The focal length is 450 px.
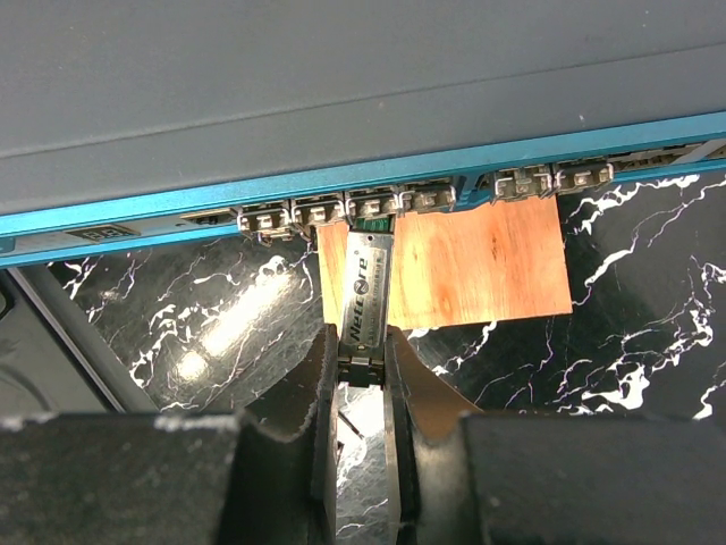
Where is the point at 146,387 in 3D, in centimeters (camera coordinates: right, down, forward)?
(-22.9, 11.5, 45.9)

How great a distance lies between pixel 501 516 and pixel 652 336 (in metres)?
0.43

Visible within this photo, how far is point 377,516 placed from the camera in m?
0.41

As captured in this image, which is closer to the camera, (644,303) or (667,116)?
(667,116)

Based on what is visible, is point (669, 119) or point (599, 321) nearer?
point (669, 119)

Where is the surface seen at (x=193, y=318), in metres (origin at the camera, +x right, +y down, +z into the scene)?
(-0.179, 0.042, 0.456)

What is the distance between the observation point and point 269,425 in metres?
0.07

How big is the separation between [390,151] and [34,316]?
539 mm

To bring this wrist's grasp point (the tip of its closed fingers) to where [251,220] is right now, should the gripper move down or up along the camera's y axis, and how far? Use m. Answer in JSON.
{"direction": "up", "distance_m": 0.034}

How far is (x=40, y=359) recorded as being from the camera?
0.48m

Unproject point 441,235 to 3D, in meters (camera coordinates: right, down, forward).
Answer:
(0.068, -0.038, 0.409)

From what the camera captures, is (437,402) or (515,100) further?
(515,100)

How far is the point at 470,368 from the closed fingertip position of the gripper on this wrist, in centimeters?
28.3

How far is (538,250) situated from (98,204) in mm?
360

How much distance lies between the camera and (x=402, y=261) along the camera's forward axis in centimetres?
41.3

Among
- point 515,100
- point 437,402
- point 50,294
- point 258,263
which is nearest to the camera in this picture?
point 437,402

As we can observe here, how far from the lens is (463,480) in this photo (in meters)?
0.04

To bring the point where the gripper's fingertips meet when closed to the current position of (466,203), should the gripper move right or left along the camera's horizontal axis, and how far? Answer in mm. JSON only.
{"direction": "right", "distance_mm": 32}

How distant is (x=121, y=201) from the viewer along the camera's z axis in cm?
11.1

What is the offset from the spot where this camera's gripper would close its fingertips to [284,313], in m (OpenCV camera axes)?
(-0.081, 0.017, 0.292)

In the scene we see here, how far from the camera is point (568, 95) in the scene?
0.335 feet

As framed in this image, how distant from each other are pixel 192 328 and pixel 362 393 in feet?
0.62

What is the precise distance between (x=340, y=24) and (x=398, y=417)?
0.309ft

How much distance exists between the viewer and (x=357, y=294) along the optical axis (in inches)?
5.03

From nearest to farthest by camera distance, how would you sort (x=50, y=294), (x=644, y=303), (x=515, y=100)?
(x=515, y=100)
(x=644, y=303)
(x=50, y=294)

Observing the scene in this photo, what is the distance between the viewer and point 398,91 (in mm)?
107

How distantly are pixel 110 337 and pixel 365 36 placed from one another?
0.47m
